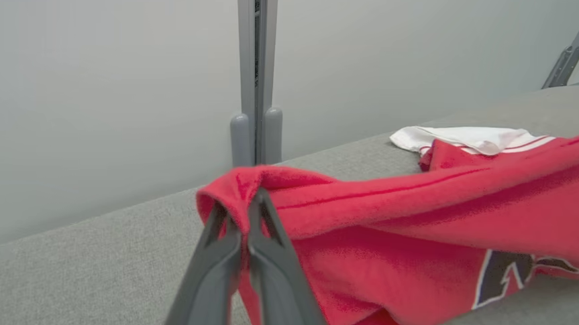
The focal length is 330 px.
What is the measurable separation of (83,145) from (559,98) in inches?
28.86

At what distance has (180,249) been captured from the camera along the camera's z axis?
256 mm

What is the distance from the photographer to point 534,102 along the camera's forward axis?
49.3cm

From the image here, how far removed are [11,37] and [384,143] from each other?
49.1 cm

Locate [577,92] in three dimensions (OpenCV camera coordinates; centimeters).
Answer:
(42.9, -10.4, 52.8)

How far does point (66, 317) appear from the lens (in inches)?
8.11

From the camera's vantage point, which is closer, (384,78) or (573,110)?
(573,110)

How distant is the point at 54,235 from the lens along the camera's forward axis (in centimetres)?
27.0

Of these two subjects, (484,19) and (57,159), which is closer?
(57,159)

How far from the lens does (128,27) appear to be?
1.466 feet

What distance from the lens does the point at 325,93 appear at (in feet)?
2.290

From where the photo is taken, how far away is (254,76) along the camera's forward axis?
60.7 cm

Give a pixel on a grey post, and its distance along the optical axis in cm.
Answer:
(255, 49), 58.1 cm

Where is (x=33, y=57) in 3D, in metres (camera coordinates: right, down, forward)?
(-0.350, -0.145, 0.410)

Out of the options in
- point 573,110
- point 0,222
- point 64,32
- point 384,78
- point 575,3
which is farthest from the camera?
point 575,3

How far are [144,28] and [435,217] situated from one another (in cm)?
46.9

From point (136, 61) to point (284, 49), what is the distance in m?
0.253

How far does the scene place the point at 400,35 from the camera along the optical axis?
69.3cm
